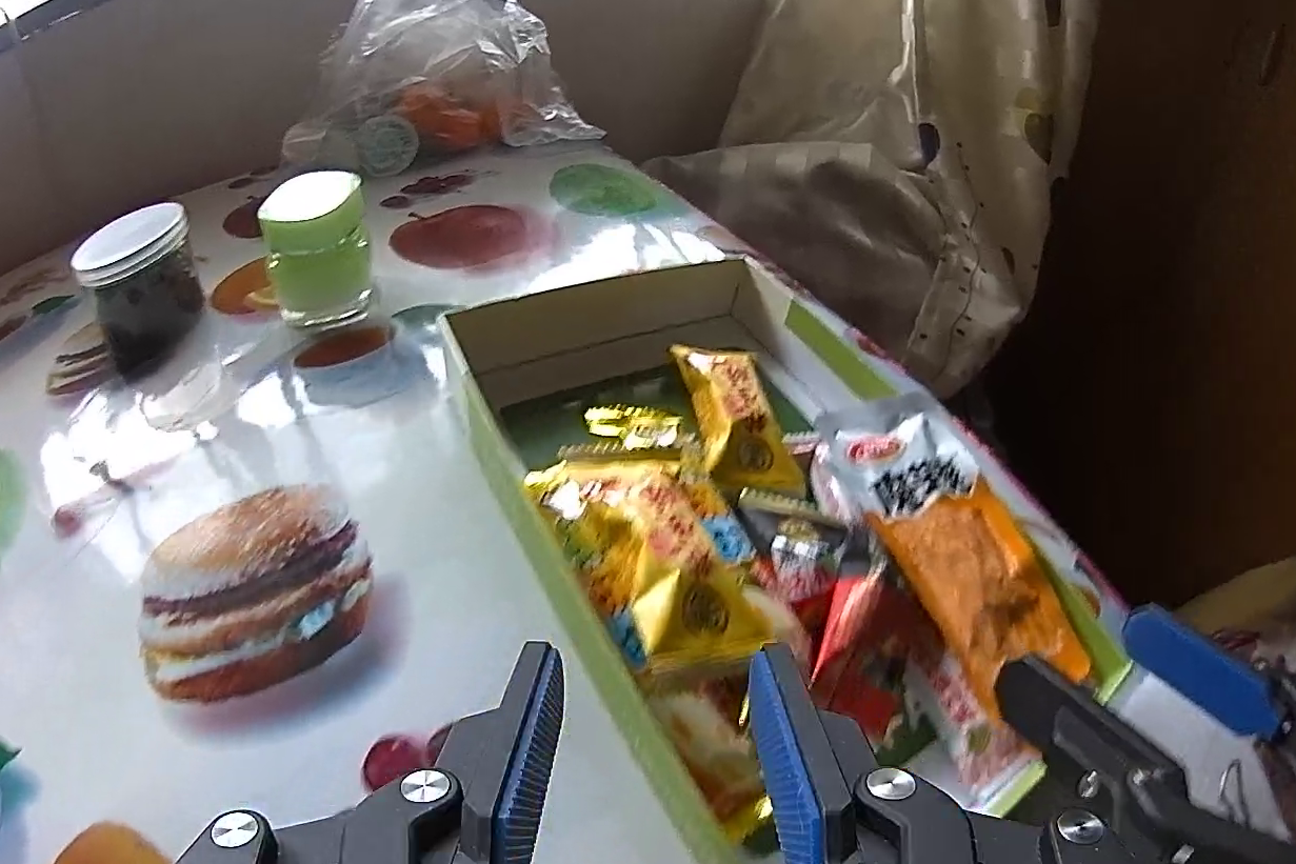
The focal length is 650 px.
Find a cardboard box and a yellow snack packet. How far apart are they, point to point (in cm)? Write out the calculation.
Cardboard box: pixel (517, 349), depth ≈ 26.2 cm
Yellow snack packet: pixel (745, 449), depth ≈ 23.3 cm
Offset across the image ≈ 10.0 cm
Depth offset = 26.2 - 23.3 = 2.9 cm
Total distance = √(offset across the image² + depth offset²) = √(10.0² + 2.9²) = 10.4 cm
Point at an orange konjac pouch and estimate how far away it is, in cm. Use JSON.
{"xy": [950, 535], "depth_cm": 19.3}
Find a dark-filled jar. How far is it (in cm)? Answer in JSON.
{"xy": [137, 274], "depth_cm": 23.3}
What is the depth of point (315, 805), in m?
0.15
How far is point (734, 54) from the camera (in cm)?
59.9
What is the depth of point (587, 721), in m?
0.18
